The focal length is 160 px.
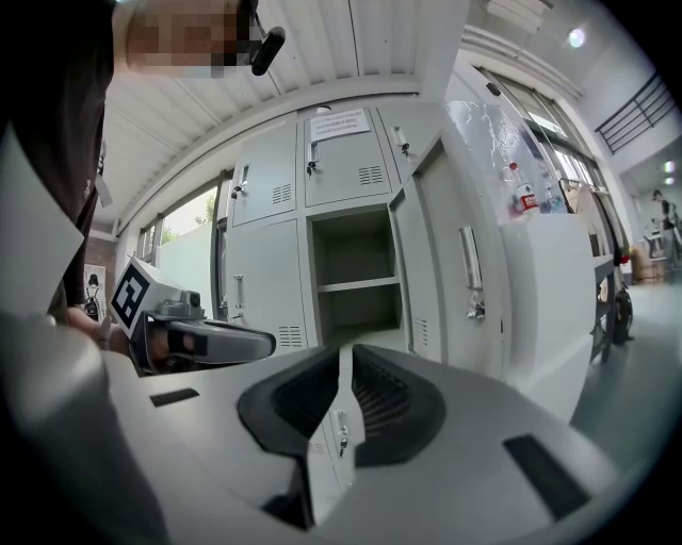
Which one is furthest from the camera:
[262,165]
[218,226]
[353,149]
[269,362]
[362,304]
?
[218,226]

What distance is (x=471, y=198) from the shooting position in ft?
0.560

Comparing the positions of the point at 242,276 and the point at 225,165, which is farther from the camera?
the point at 225,165

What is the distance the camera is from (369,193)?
0.445 meters

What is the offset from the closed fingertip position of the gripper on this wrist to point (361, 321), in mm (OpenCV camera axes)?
(101, 216, 692)

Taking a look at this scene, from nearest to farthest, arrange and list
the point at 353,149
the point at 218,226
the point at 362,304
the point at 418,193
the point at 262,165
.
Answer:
1. the point at 418,193
2. the point at 353,149
3. the point at 262,165
4. the point at 362,304
5. the point at 218,226

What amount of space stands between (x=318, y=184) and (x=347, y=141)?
0.206 metres

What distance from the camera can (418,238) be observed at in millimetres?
322

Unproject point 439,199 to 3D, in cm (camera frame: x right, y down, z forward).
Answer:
(16.6, -12.1, 24.2)

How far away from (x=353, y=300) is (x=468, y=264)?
0.653 metres

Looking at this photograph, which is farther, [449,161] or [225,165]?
[225,165]

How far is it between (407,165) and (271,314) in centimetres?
62.2

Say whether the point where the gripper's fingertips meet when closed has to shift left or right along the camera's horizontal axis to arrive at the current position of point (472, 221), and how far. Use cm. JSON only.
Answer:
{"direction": "right", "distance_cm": 18.1}

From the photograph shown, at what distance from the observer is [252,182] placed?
0.525 m

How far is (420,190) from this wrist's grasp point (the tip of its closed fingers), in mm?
323

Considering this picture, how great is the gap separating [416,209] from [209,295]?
2.053 meters

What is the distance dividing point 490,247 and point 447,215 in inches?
3.95

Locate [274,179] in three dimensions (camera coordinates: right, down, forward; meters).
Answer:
(-0.247, -0.323, 0.507)

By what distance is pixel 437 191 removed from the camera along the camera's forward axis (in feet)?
0.795

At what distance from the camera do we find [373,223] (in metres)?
0.615

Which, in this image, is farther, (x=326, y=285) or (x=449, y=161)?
(x=326, y=285)

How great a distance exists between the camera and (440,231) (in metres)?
0.257

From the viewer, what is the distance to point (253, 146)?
55.4cm

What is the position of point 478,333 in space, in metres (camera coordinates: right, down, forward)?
(0.194, 0.092, 0.182)

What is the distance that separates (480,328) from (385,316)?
62.5 cm

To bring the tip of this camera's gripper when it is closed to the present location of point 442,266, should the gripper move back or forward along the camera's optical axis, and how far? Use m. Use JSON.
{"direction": "forward", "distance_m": 0.156}

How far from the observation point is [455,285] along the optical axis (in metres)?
0.234
